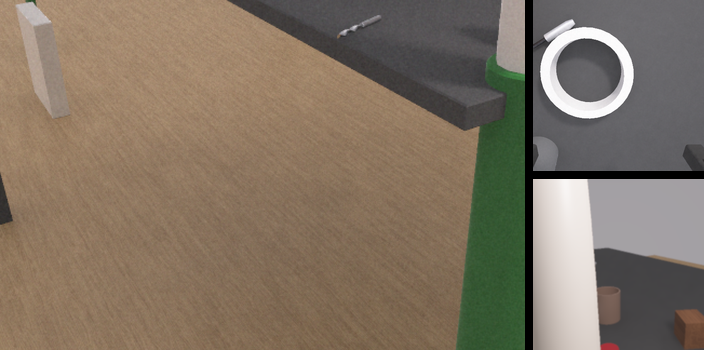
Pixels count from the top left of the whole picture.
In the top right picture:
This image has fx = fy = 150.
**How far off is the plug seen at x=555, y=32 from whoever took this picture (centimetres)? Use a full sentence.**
In this image, the depth of the plug seen at x=555, y=32 is roughly 15.3 cm.

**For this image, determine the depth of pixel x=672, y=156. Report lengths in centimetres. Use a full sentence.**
The distance from the camera to pixel x=672, y=156 is 22.9 cm.

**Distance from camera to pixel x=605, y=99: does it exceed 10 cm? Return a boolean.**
true

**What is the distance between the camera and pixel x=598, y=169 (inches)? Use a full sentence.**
The range from the camera to pixel x=598, y=169 is 8.8 in.

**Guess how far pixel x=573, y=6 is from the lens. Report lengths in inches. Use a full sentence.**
Pixel x=573, y=6 lies at roughly 6.1 in from the camera.

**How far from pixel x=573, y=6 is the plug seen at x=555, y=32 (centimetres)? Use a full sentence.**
The distance of the plug seen at x=555, y=32 from pixel x=573, y=6 is about 3.2 cm.

